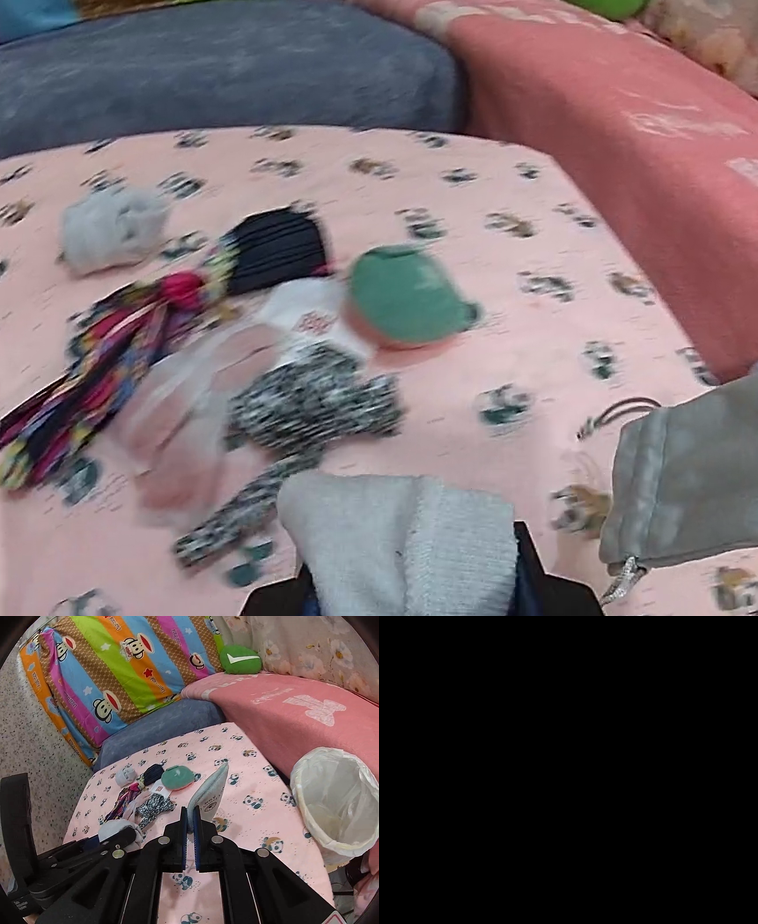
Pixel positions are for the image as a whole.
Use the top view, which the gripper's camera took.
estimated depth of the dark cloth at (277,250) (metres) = 0.304
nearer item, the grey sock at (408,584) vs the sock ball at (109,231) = grey sock
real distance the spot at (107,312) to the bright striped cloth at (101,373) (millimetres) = 34
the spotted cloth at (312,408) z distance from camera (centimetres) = 23.1
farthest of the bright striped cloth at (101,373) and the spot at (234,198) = spot at (234,198)
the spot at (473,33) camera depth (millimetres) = 708
